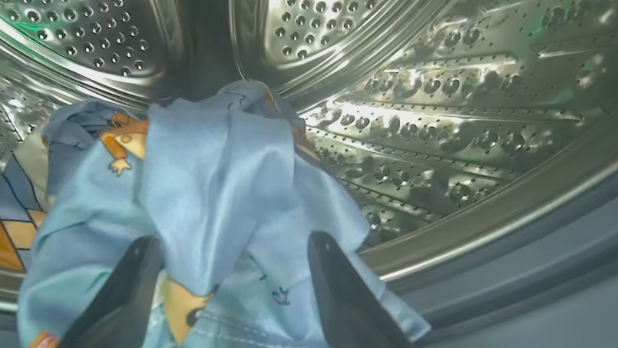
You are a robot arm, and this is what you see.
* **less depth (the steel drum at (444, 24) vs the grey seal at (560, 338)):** The grey seal.
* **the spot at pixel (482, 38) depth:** 0.305 metres.
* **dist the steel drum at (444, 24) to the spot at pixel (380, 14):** 0.056 metres.
